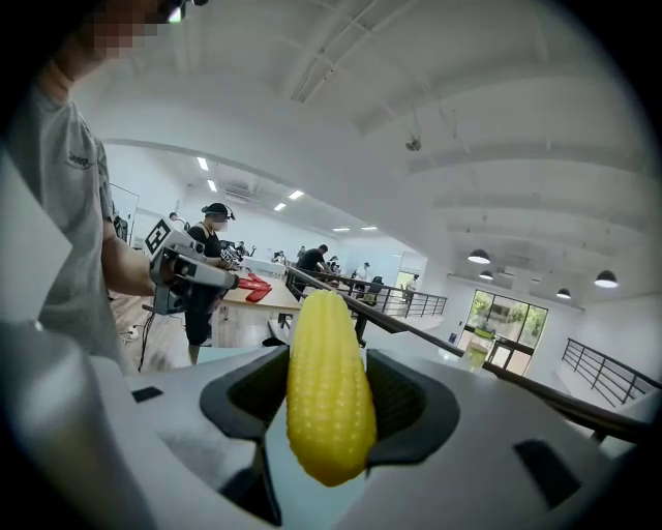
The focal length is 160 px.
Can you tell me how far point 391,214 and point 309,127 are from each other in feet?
7.433

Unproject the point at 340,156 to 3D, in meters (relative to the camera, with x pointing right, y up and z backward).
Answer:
(0.159, 1.757, -2.226)

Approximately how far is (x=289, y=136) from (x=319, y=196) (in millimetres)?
994

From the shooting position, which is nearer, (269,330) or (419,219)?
(269,330)

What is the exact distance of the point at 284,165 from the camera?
75.45 inches

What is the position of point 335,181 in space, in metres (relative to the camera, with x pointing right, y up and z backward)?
(0.075, 1.360, -2.357)

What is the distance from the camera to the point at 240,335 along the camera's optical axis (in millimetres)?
1780

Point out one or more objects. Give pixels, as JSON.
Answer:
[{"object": "corn cob", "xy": [328, 398]}]

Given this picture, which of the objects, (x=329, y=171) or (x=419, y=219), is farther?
(x=419, y=219)

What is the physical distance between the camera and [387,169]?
2688 millimetres

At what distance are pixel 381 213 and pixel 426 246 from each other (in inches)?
84.42

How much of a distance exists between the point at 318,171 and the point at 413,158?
1.905 meters

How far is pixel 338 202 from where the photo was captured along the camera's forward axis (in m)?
2.523

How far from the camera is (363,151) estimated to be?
7.710 ft

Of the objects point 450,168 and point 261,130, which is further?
point 450,168

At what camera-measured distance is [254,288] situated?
1574mm

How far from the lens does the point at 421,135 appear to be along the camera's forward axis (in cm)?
184.1

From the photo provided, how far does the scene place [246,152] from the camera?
5.335 feet
